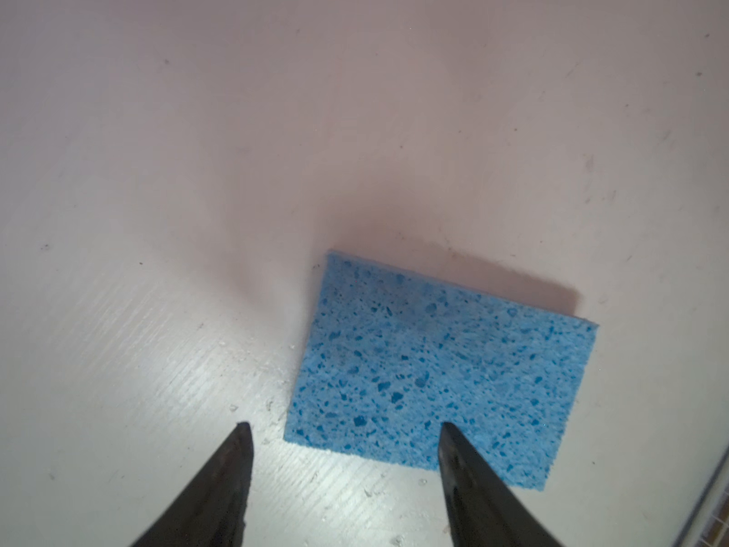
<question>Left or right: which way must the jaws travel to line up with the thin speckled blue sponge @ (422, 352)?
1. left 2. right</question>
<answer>2</answer>
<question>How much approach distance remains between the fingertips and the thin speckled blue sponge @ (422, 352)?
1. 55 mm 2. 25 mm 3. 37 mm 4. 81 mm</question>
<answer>3</answer>
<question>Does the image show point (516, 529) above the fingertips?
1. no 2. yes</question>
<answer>1</answer>
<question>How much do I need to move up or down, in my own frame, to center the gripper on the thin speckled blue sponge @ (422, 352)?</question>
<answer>2 mm up</answer>
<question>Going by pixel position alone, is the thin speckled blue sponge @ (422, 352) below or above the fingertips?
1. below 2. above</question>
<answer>2</answer>
